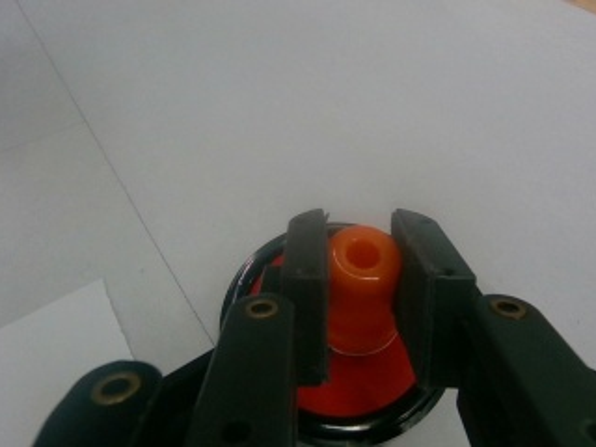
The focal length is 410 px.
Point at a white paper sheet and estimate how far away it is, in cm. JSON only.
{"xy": [2, 380], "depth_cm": 11.8}
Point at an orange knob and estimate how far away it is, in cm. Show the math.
Pixel: (364, 250)
Edge pixels: (362, 355), (365, 226)
Span in pixels = √((365 − 362)² + (355 − 226)²) = 129 px
Physical span ≈ 3.0 cm
Distance from the camera = focal length × physical span / span in pixels = 410 × 3.0 / 129 = 9.5 cm
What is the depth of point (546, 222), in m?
0.157
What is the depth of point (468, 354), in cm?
7.2
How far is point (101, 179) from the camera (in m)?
0.167
